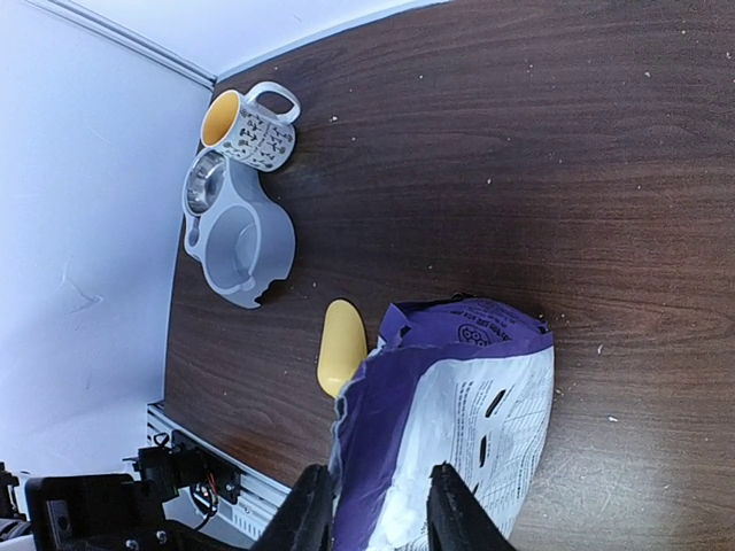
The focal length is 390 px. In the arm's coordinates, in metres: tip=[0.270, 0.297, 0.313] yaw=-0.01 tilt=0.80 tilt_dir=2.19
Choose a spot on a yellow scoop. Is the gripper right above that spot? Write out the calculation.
Yellow scoop: at (342, 350)
Going straight down, the gripper lands at: (540, 383)
Error right in the picture ≈ -0.212 m
Error up in the picture ≈ 0.040 m
Picture right, in the arm's axes = (cos(yaw), sin(yaw)) = (cos(-0.01), sin(-0.01)) = (1.000, -0.010)
Picture up, in the arm's axes = (-sin(yaw), cos(yaw)) = (0.010, 1.000)
Move = error right * picture right + error up * picture up = -0.212 * (1.000, -0.010) + 0.040 * (0.010, 1.000) = (-0.212, 0.042) m
Target = tip + move = (0.270, 0.297) + (-0.212, 0.042) = (0.058, 0.339) m
Length of the move = sqrt((-0.212)^2 + 0.042^2) = 0.216 m
Lined up (within 0.02 m)? 0.216 >= 0.02, so no
